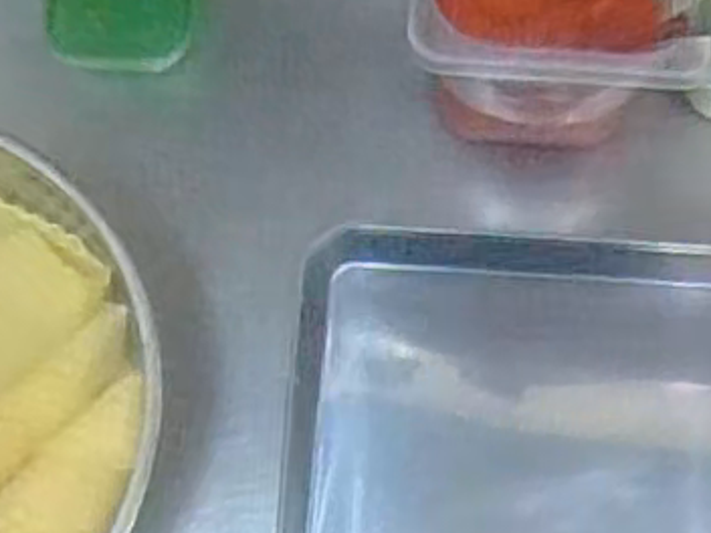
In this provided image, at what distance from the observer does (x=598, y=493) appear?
782 mm

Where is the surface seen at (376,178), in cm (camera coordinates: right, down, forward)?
(1.7, -6.9, 89.8)

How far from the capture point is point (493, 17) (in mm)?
666

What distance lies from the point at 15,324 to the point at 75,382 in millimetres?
48

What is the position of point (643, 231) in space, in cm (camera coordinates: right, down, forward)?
(19.1, -2.3, 74.8)

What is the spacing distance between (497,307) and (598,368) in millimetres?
80

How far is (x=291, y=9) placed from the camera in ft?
2.810

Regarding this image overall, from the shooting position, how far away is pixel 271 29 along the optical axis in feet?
2.810

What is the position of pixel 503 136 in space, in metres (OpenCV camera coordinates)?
(0.085, -0.075, 0.657)

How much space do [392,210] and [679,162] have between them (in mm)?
253

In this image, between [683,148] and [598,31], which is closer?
[598,31]

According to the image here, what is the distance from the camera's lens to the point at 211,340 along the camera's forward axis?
0.658 m

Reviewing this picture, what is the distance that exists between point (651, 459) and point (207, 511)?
30.4 cm

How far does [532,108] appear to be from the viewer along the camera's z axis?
62.1 cm

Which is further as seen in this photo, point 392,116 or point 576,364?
point 392,116

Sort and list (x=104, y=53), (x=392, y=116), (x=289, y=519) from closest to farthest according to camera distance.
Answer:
(x=289, y=519) < (x=104, y=53) < (x=392, y=116)

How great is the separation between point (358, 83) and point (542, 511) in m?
0.346

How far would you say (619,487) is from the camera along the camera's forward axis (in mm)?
774

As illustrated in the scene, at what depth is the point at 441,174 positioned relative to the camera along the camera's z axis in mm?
901

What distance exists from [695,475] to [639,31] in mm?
296

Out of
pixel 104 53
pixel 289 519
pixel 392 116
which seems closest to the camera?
pixel 289 519

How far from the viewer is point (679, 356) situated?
2.435 feet

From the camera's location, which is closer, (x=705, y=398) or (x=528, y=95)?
(x=528, y=95)
